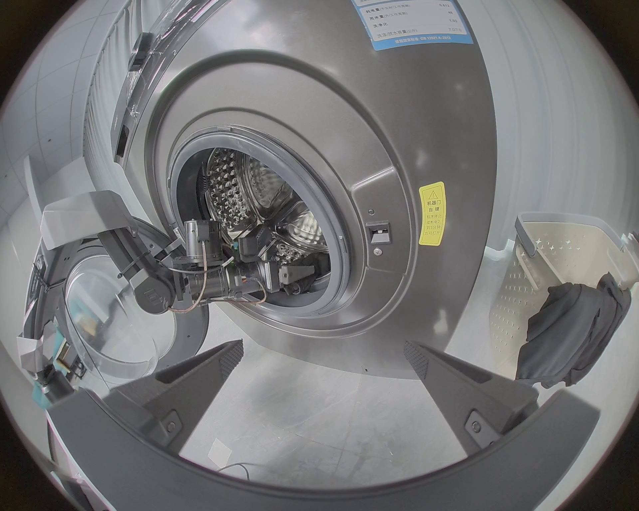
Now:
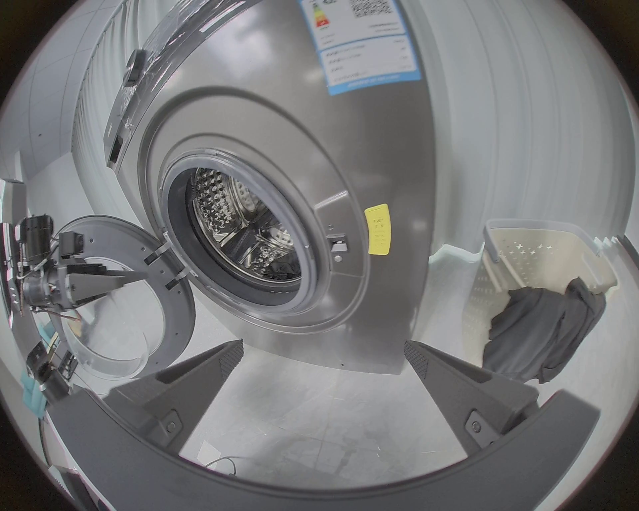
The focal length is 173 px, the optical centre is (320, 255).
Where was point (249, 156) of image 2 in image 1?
[272, 129]
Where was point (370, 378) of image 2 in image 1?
[394, 383]
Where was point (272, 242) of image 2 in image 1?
[289, 239]
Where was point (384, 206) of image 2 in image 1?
[441, 184]
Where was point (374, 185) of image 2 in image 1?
[429, 159]
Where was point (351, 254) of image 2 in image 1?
[394, 245]
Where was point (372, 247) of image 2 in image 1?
[423, 236]
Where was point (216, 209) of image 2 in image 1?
[229, 205]
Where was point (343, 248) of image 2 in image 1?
[385, 238]
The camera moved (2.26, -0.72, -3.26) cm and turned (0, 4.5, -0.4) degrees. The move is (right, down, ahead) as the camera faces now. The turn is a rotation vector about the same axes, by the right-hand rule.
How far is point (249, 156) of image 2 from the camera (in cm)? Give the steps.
Match in image 1: (272, 129)
Lens distortion: too large to triangulate
Estimated depth: about 15.7 cm
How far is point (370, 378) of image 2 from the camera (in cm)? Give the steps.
Match in image 1: (394, 383)
Lens distortion: too large to triangulate
Estimated depth: about 43.7 cm
